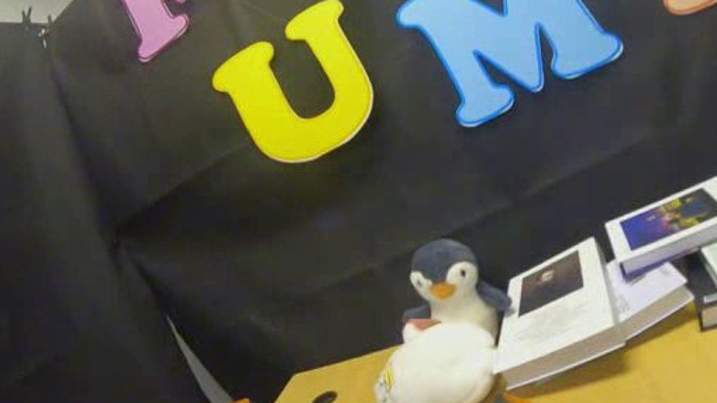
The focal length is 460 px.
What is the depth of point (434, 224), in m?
0.924
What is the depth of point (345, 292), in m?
1.019
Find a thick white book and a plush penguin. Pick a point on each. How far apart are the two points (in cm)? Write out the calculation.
Thick white book: at (696, 216), depth ≈ 56.5 cm
Plush penguin: at (465, 300), depth ≈ 68.4 cm
Offset in the image plane ≈ 36.7 cm
Depth offset = 68.4 − 56.5 = 11.9 cm
Total distance = √(offset in the image plane² + depth offset²) = √(36.7² + 11.9²) = 38.6 cm
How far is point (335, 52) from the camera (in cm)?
88.0
